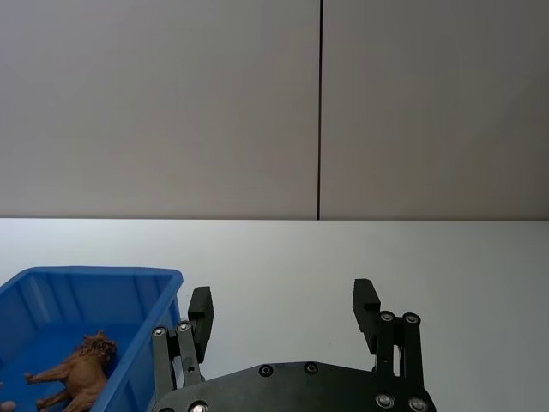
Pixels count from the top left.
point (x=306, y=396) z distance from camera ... 103 mm
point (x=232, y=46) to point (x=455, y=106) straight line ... 345 mm
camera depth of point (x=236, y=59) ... 512 mm
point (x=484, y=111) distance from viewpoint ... 497 mm
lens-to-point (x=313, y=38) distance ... 489 mm
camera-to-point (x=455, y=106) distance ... 500 mm
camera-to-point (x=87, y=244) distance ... 548 mm
